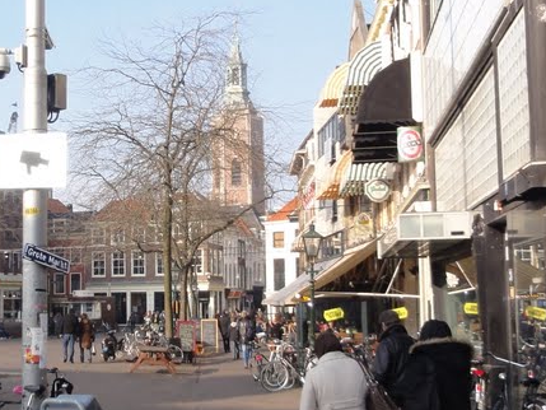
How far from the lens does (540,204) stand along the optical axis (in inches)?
391

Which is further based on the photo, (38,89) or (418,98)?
(418,98)

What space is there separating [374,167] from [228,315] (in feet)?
63.2

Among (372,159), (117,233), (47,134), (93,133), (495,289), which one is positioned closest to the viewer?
(47,134)

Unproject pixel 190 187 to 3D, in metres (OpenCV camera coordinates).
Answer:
(-2.58, -0.53, 29.18)

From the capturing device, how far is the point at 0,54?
28.7ft

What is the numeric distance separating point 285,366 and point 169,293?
25.7ft

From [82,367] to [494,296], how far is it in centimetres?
1713

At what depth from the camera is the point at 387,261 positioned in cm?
2794

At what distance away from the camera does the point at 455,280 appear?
56.9ft

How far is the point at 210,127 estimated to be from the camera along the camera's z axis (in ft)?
91.9

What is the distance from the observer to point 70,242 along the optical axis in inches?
1824

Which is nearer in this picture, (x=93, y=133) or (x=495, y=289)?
(x=495, y=289)

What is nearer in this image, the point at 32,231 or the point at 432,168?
the point at 32,231

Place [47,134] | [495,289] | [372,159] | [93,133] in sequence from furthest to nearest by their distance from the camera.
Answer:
[93,133], [372,159], [495,289], [47,134]

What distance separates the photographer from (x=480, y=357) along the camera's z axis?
14.4 m

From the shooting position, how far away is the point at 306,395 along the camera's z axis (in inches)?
232

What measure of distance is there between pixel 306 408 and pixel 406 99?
1412cm

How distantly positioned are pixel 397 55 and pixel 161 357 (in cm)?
1023

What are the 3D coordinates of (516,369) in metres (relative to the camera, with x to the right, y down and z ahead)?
(2.74, 1.88, 11.01)

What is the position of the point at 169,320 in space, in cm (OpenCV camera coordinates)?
(-298, 334, 2700)

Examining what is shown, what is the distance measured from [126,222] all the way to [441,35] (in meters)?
17.7

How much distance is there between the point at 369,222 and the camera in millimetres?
30057
